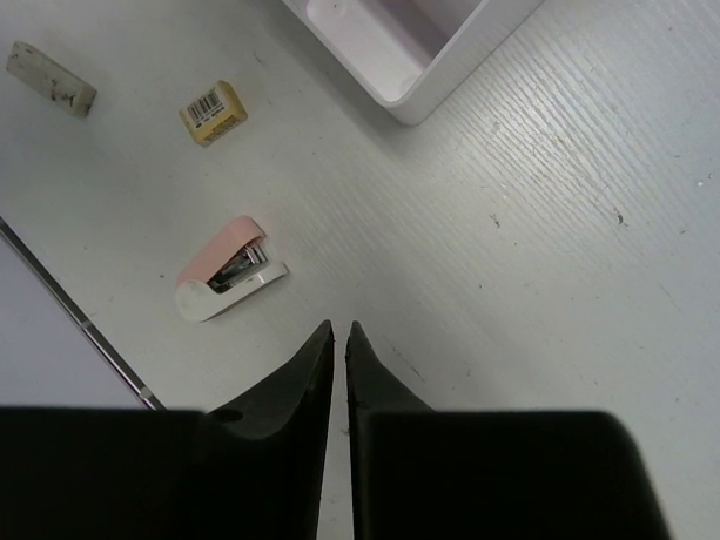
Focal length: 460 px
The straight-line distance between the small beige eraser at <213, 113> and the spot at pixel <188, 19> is 0.060 meters.
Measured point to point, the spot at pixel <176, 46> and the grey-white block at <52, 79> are 0.082 meters apart.
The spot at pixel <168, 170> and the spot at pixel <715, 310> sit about 0.317 meters from each other.
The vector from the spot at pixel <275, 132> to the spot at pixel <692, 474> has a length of 0.302 meters.
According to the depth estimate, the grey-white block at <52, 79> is 0.282 meters from the camera.
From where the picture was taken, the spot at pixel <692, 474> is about 0.247 meters away.
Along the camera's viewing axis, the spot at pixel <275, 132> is 0.268 meters out.
